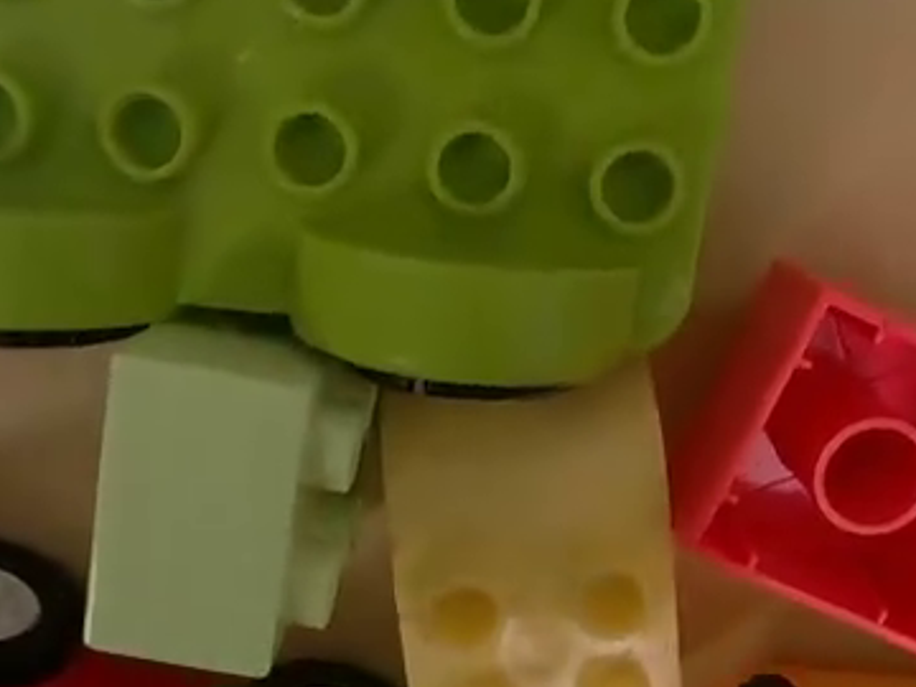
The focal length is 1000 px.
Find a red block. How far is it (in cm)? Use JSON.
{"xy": [881, 471], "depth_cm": 11.6}
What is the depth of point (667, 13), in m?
0.10
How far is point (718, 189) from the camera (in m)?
0.12
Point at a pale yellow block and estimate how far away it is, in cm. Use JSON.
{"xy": [540, 583], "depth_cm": 11.8}
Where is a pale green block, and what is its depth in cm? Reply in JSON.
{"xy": [192, 497], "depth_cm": 10.6}
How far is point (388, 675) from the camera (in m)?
0.14
